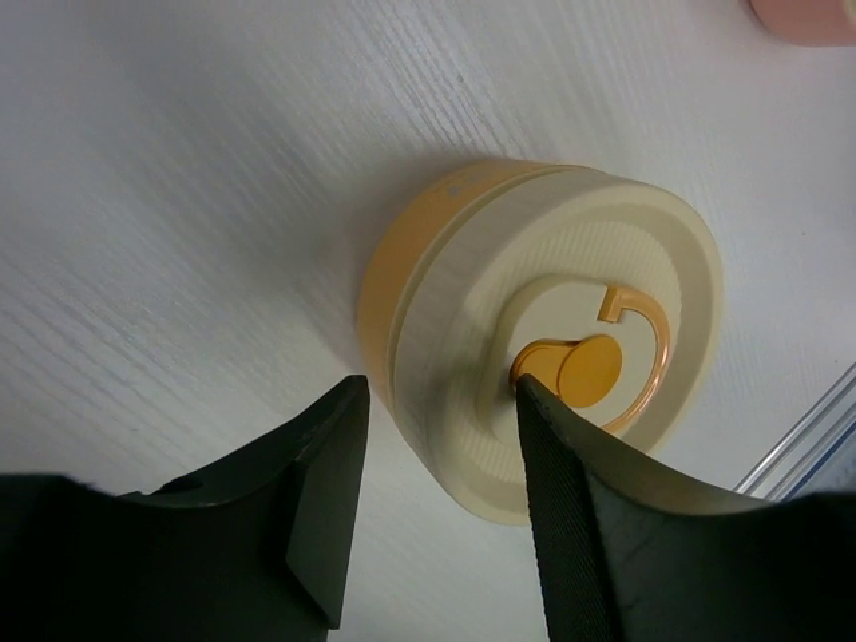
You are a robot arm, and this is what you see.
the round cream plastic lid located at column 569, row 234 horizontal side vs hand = Right
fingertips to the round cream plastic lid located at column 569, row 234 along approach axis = 27 mm
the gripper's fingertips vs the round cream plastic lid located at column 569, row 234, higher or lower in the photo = Lower
